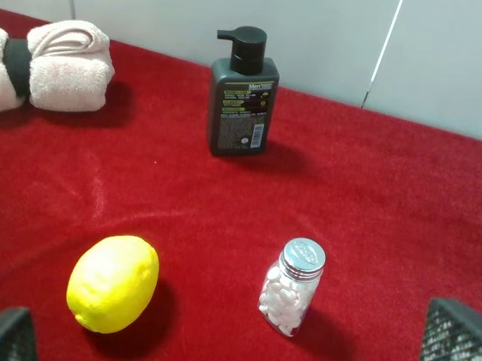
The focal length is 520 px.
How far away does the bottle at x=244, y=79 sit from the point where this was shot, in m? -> 0.505
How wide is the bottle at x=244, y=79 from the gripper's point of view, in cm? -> 6.6
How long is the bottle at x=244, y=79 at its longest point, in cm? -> 13.5
